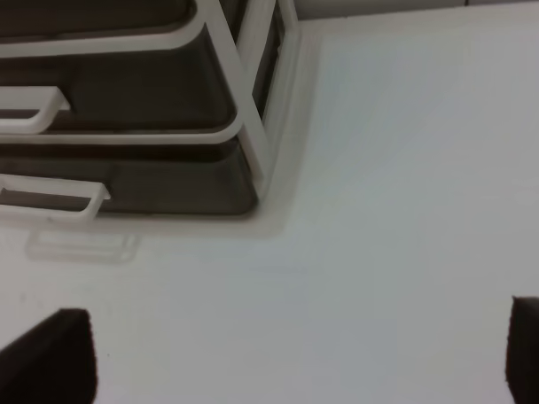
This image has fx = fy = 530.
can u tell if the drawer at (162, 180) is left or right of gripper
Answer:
Pretty sure it's left.
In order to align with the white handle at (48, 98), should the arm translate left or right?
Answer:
Left, judging by the image.
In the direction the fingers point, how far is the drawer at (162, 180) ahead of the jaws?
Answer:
30.1 centimetres forward.
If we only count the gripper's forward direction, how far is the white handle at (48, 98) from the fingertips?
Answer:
Still 25.1 centimetres.
